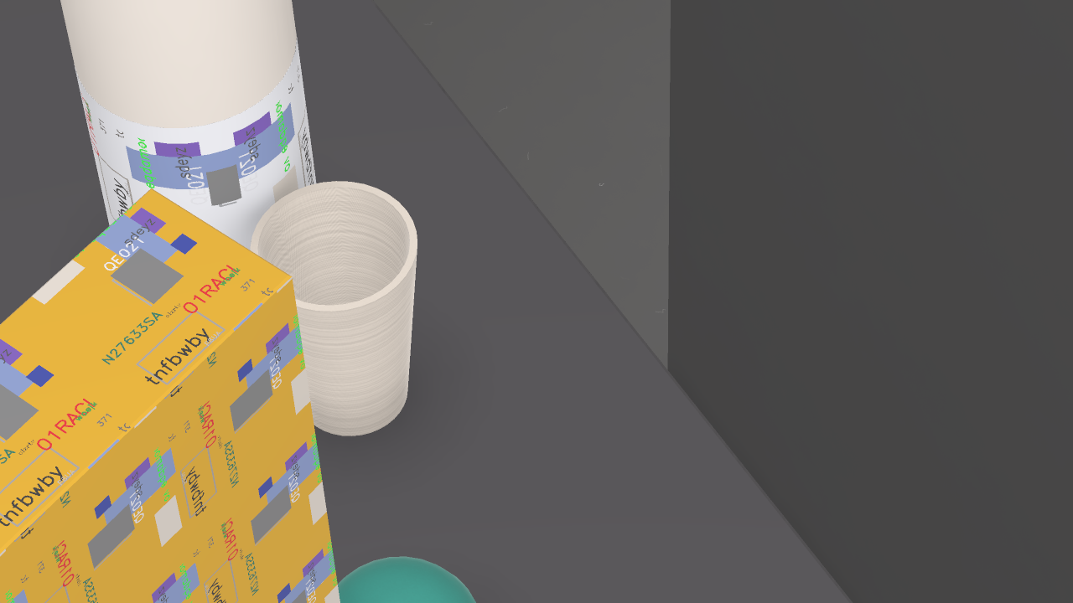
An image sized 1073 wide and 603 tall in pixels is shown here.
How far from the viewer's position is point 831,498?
7.038ft

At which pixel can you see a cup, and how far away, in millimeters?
(344,266), 1273 millimeters

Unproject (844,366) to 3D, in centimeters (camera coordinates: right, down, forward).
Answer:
(20.2, 4.3, 202.1)

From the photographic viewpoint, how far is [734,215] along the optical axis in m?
2.075

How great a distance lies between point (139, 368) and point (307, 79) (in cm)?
49.1

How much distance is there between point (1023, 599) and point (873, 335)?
191 mm

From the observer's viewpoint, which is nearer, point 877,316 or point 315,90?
point 315,90

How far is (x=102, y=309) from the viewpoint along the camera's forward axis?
94.8 cm

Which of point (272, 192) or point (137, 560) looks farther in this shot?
point (272, 192)

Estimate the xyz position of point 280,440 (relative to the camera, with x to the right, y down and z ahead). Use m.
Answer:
(-0.083, 0.045, 1.003)

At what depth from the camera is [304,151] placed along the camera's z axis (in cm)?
125.0

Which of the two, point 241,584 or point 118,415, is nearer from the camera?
point 118,415

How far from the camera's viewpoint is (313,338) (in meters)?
1.221

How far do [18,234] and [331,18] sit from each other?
184mm

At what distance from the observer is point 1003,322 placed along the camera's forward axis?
1.783 m

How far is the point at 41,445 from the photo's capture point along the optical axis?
0.917 m

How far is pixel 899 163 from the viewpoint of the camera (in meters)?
1.812

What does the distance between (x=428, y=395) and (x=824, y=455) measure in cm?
86.3
